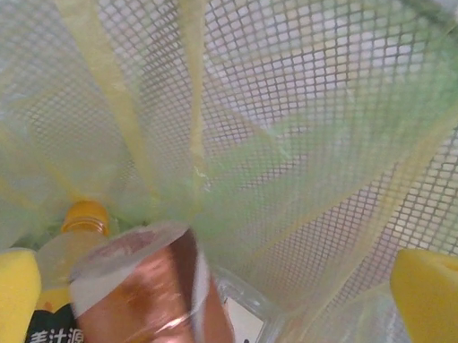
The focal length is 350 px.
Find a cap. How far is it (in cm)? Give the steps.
Position in the image: (86, 215)
Edges: (66, 215), (107, 218)
Size in pixels = √((107 − 66)² + (218 − 215)²) = 41 px
Real size ≈ 2.7 cm
Depth = focal length × real size / size in pixels = 350 × 2.7 / 41 = 23.0 cm
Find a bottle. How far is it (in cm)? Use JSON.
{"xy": [54, 330], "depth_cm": 16.1}
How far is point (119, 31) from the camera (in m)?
0.100
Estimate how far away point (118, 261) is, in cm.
13.9
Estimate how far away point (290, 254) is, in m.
0.193
